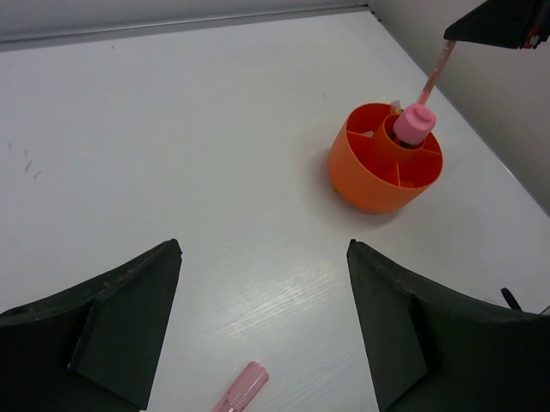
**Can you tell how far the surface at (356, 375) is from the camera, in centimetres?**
roughly 39.7 cm

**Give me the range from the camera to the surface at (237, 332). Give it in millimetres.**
roughly 388 mm

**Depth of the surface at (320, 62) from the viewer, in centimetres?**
roughly 66.0 cm

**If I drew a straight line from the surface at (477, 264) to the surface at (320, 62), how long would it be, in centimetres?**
roughly 46.1 cm

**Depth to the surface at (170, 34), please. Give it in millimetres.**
roughly 598 mm

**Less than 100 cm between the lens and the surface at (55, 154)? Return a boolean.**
true

